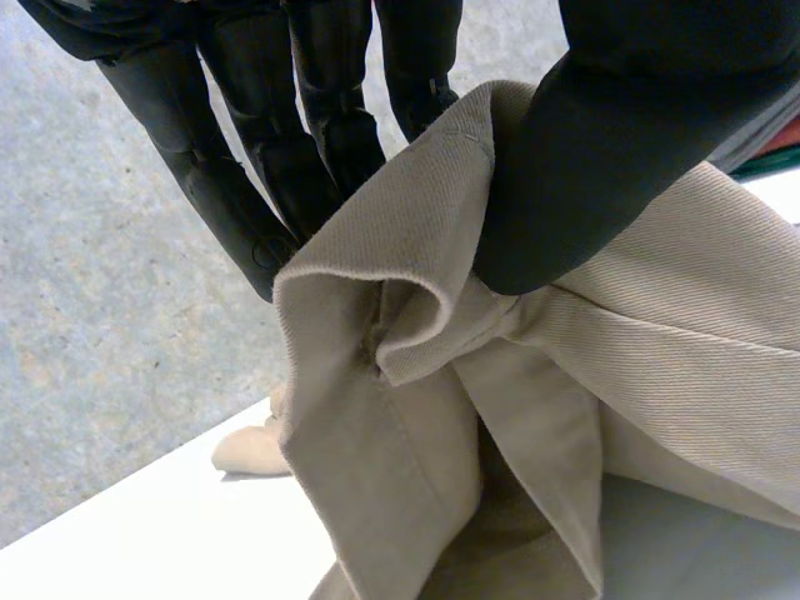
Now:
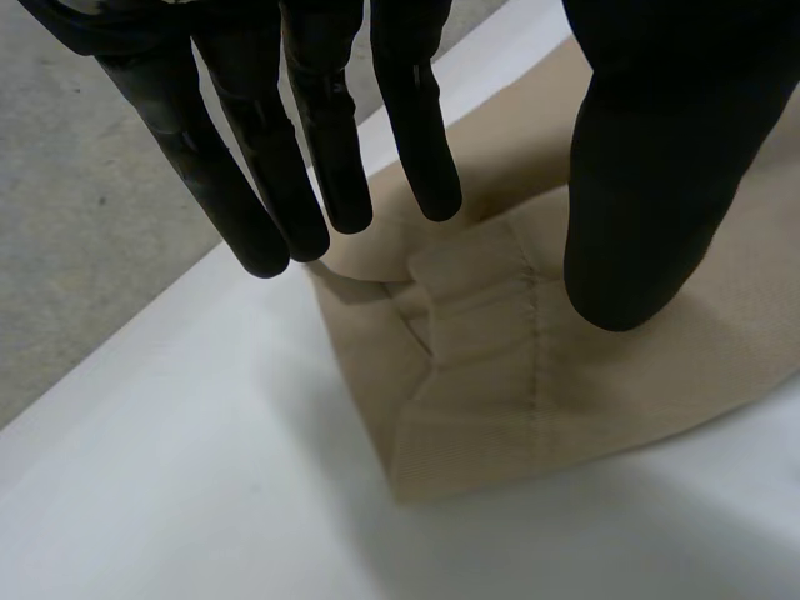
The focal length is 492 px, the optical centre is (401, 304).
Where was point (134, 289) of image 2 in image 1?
[157, 440]
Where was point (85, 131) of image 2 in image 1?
[162, 311]
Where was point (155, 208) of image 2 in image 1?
[196, 376]
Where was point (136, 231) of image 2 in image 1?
[175, 393]
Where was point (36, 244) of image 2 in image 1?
[95, 390]
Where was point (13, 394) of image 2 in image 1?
[23, 517]
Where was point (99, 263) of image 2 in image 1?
[137, 413]
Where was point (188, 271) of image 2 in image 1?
[206, 433]
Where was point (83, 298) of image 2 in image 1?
[113, 441]
